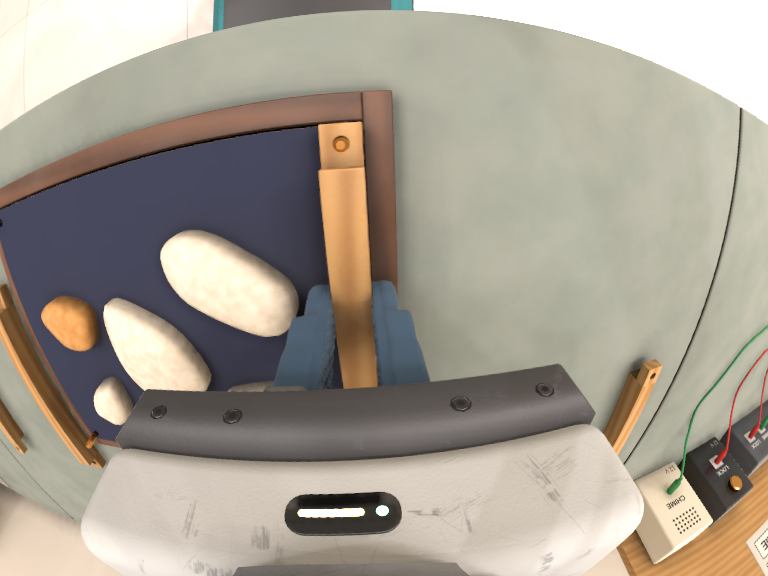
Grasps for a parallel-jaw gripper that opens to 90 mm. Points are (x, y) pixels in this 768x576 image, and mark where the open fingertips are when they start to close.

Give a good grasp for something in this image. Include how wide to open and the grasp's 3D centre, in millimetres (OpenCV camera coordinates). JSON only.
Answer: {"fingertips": [[63, 277], [86, 359]], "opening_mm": 66, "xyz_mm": [-210, 23, 163]}

